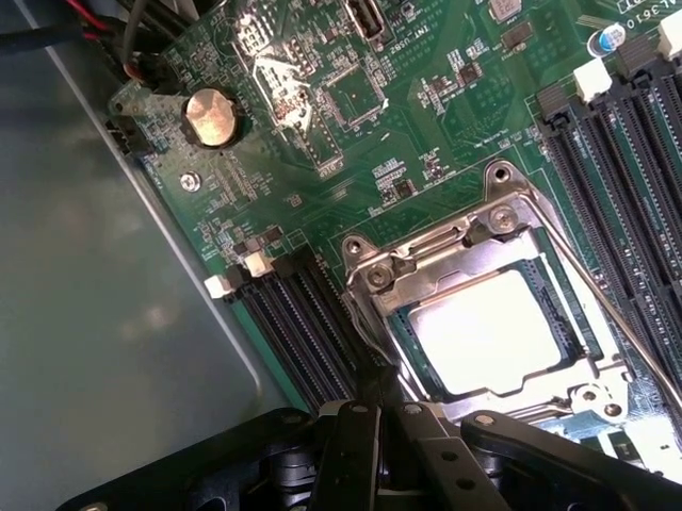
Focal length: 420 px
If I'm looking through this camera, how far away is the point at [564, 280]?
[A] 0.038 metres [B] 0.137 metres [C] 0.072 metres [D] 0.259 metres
[B]

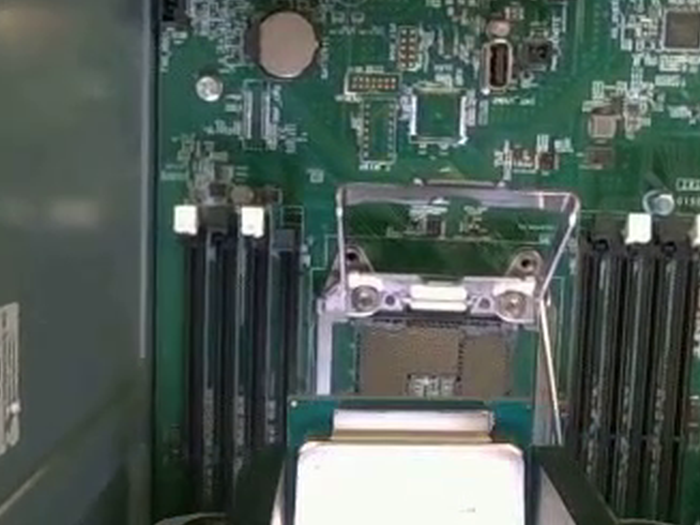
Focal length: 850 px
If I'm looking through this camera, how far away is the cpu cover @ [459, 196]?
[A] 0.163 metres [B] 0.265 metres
[B]

